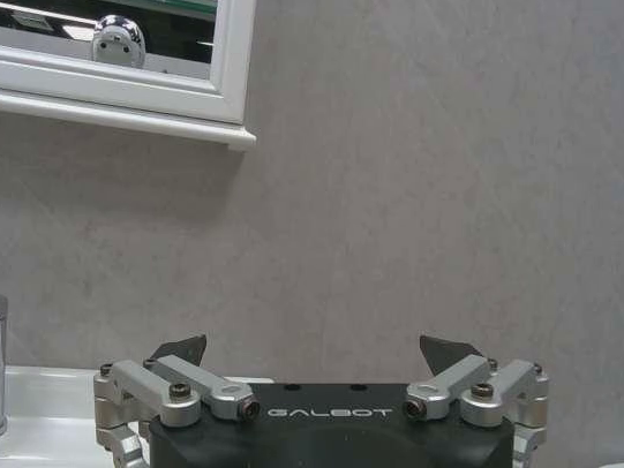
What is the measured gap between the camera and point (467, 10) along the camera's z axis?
0.69 m

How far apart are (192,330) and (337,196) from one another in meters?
0.30

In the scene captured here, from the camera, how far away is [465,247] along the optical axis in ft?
2.42

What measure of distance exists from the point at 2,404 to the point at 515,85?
0.87 meters

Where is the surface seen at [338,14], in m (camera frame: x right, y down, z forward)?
(0.038, -0.320, 0.657)

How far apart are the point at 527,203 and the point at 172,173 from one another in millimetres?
568

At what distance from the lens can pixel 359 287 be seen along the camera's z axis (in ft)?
2.33

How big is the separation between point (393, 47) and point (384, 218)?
0.26 metres

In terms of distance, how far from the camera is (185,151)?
0.64 metres

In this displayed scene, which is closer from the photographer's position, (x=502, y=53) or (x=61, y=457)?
(x=61, y=457)

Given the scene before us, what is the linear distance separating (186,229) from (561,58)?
0.65 m

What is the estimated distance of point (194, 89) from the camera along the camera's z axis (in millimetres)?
532

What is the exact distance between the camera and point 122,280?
25.20 inches

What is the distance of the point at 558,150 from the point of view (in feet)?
2.46

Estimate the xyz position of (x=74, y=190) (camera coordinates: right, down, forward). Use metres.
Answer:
(-0.335, -0.061, 0.615)

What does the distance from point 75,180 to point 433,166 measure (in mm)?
532

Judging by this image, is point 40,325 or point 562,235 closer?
point 40,325

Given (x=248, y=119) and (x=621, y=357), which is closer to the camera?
(x=248, y=119)

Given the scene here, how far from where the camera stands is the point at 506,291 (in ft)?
2.49

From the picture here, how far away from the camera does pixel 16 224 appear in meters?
0.61

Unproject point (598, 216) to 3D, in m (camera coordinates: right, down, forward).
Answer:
(0.487, -0.030, 0.778)
